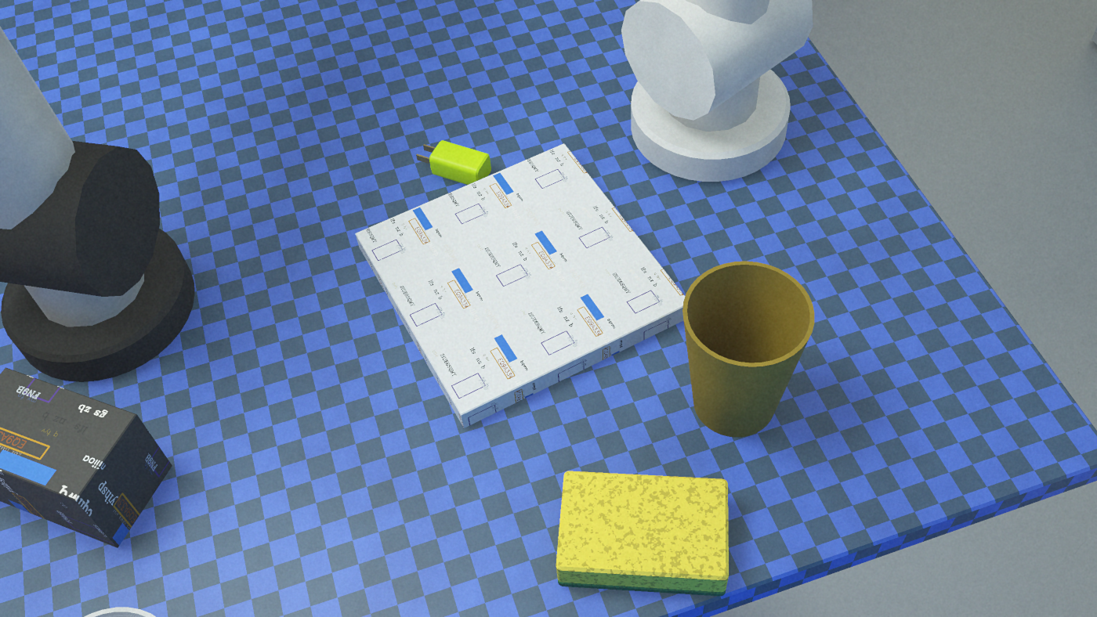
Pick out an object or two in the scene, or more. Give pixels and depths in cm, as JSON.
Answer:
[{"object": "box", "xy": [519, 282], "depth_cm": 86.0}]

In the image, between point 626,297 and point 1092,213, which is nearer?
point 626,297

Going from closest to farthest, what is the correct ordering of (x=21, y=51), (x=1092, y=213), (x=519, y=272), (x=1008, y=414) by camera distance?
(x=1008, y=414)
(x=519, y=272)
(x=21, y=51)
(x=1092, y=213)

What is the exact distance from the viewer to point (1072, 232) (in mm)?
1891

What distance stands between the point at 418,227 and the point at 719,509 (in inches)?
13.45

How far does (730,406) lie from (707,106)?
0.249 m

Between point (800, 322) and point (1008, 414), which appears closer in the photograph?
point (800, 322)

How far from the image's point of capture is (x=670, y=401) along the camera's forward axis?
0.813m

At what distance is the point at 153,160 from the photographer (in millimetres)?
989

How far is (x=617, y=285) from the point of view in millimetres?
853

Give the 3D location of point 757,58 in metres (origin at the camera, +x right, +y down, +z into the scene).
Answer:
(0.162, -0.194, 0.855)

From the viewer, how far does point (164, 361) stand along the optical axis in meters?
0.859

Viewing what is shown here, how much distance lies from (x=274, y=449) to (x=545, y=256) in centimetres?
25.4

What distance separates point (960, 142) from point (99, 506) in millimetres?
1727

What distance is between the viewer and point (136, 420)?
74.5 cm

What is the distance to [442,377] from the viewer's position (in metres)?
0.812

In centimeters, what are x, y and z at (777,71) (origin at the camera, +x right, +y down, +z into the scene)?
(21.0, -21.8, 101.4)

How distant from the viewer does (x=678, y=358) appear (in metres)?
0.835
